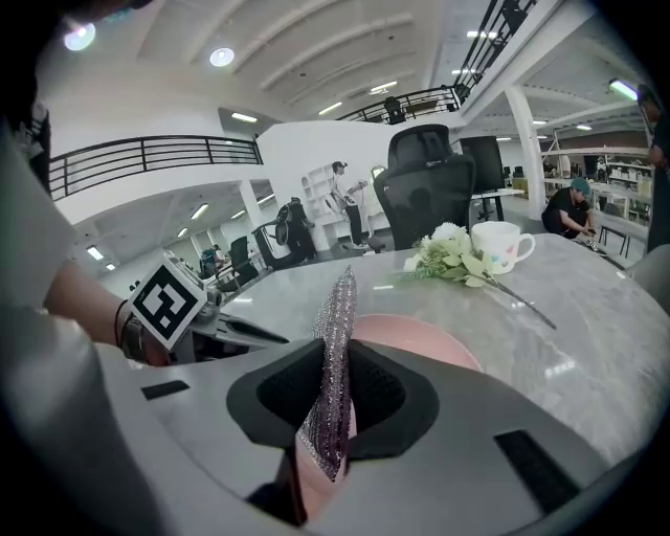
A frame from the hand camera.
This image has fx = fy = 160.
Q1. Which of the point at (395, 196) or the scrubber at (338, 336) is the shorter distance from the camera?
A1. The closer one is the scrubber at (338, 336).

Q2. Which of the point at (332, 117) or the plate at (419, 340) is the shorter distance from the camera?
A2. The closer one is the plate at (419, 340).

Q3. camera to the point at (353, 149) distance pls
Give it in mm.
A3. 2947 millimeters from the camera.

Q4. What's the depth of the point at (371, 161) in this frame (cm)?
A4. Estimated at 293.7 centimeters.

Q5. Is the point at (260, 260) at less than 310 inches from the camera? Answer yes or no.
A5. yes

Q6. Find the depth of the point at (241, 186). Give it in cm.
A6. 345.4 centimeters from the camera.

